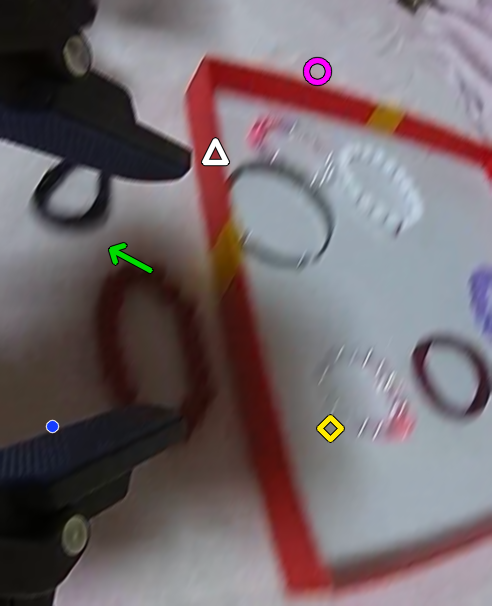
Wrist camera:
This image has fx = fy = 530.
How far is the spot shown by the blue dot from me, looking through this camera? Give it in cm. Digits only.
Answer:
17.2
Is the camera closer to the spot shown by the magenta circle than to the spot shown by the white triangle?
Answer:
no
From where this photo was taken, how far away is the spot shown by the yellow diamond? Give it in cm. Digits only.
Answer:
21.7
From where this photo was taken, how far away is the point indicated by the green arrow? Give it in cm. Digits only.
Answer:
21.7
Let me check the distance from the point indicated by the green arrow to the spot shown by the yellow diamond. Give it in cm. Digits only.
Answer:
11.8
